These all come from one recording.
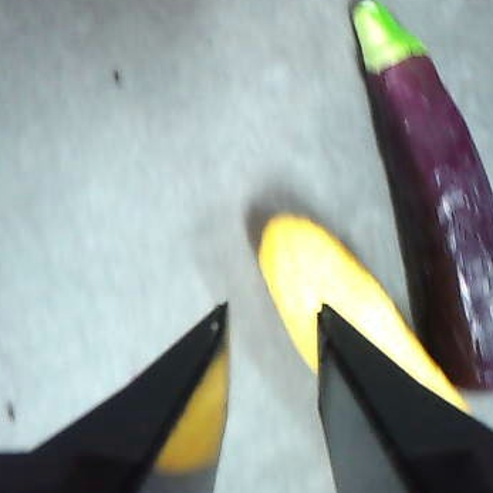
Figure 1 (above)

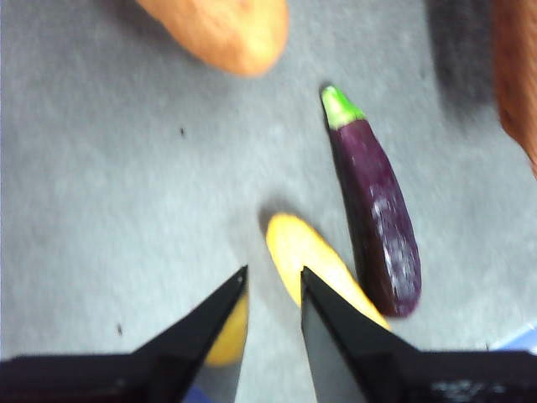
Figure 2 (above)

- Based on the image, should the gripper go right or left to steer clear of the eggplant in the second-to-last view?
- left
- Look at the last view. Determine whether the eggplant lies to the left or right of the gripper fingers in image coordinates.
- right
